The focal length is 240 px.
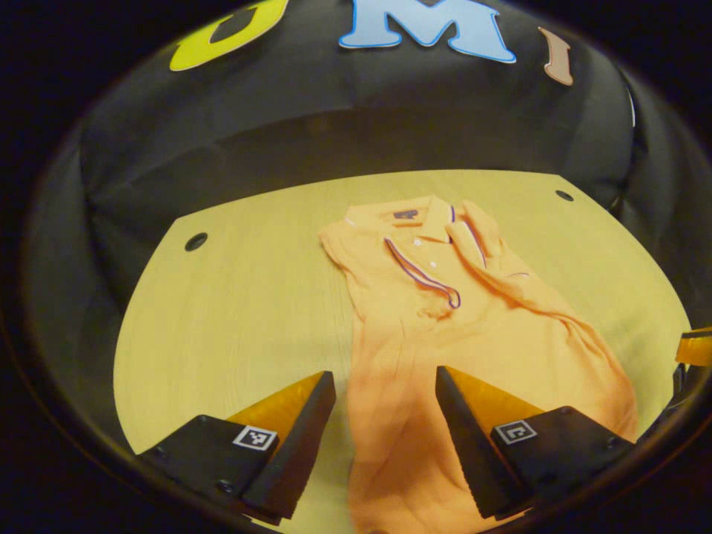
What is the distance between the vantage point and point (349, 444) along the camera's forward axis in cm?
15.9

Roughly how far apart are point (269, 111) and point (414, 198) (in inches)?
15.03

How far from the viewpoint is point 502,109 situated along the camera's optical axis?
37.0 cm

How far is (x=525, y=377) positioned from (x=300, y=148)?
0.59 meters

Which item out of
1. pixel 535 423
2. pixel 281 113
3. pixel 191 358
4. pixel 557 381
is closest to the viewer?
pixel 535 423

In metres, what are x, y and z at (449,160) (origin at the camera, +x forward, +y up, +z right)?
(0.511, 0.309, 0.227)

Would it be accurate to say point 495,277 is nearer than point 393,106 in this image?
Yes

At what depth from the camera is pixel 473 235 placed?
0.30 meters

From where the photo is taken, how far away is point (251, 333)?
0.26m

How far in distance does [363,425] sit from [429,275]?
0.20 m

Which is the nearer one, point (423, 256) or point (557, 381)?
point (557, 381)

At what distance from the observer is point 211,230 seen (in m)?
0.44

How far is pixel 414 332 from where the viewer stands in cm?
22.9

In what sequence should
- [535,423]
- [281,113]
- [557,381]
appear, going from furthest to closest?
[281,113], [557,381], [535,423]

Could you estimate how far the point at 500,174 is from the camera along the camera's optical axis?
50.7 centimetres

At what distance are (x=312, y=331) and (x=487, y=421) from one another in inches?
8.48

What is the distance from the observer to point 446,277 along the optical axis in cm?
27.8

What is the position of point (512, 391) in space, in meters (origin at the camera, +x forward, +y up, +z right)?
(0.160, -0.135, 0.145)

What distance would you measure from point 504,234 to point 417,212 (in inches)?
6.18

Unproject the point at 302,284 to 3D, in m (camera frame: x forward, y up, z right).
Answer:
(0.311, -0.026, -0.071)

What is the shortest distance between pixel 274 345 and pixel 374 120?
20.21 inches

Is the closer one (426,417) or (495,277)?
(426,417)

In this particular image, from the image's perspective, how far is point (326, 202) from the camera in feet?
1.51
